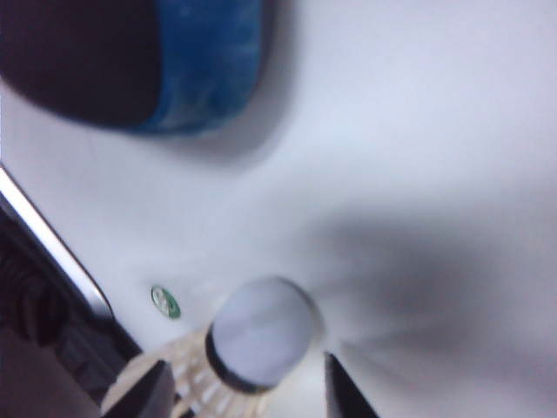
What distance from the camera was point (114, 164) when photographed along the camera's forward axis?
0.447 ft

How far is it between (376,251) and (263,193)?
0.100 feet

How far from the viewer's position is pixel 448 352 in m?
0.086

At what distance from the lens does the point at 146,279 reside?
0.177 metres

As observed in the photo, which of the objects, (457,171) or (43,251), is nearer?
(457,171)

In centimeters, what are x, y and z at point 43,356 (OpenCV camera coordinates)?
(-19.7, 11.9, 32.2)

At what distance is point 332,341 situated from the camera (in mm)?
112

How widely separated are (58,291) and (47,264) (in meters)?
0.018

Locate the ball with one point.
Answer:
[262,333]

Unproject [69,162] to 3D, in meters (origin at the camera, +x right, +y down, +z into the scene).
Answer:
(-0.087, -0.019, 0.160)

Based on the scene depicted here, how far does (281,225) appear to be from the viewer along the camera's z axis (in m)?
0.098

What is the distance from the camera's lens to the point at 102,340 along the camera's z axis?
230 mm

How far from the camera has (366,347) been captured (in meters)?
0.103

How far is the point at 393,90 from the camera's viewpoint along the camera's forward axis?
63 millimetres

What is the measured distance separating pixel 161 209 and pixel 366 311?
0.250 ft

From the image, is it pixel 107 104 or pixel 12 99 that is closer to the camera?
pixel 107 104

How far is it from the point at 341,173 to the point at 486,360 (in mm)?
48

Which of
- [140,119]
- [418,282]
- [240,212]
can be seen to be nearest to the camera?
[140,119]
